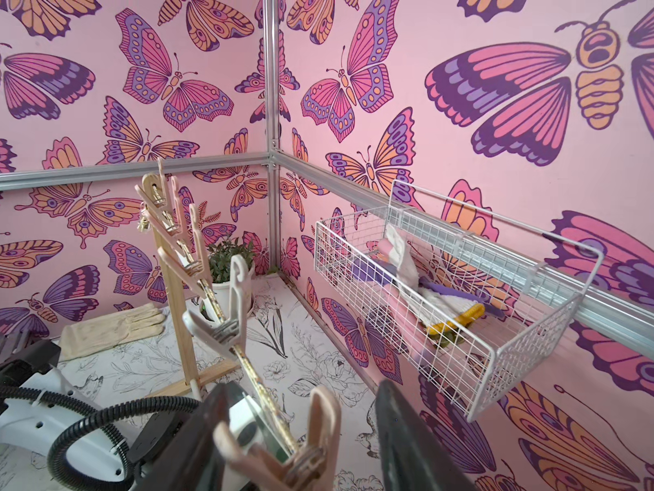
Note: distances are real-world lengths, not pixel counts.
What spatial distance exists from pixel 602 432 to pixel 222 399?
455 mm

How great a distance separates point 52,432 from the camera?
26.1cm

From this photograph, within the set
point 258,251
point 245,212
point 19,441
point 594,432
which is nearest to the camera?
point 19,441

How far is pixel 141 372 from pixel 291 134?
0.686m

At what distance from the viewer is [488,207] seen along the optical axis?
1.294 feet

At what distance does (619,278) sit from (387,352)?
1.334 feet

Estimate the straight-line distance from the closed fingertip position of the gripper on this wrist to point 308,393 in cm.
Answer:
58.9

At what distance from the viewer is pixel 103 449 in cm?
27.2

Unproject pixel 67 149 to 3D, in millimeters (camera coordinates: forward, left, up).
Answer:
(590, 611, 209)

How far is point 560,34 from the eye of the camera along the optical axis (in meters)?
0.302

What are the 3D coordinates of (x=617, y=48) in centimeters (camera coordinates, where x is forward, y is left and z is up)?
(27.4, -26.3, 16.7)

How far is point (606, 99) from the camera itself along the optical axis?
0.939 ft

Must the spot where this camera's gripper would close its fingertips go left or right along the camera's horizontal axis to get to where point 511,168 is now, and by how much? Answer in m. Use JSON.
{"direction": "right", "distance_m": 0.235}

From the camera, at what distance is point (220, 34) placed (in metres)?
0.679

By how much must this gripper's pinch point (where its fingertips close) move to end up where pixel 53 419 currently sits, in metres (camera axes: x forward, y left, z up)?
(0.167, 0.275, -0.119)

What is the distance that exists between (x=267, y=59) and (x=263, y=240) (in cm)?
53.2

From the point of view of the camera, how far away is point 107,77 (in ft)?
1.923

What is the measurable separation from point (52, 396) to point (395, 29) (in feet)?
2.113

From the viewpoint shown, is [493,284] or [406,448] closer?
[406,448]

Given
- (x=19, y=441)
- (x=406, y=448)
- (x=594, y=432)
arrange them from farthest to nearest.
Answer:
(x=594, y=432), (x=19, y=441), (x=406, y=448)

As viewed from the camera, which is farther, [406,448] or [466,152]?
[466,152]

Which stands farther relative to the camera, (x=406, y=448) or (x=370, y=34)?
(x=370, y=34)

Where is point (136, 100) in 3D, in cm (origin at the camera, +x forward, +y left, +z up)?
(63.2, 46.9, 33.2)

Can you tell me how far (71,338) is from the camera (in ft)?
2.188

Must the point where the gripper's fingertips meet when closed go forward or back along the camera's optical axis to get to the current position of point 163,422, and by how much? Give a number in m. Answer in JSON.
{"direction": "forward", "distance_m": 0.174}

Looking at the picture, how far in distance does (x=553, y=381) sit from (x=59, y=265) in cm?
103.1

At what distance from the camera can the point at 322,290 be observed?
0.820 metres
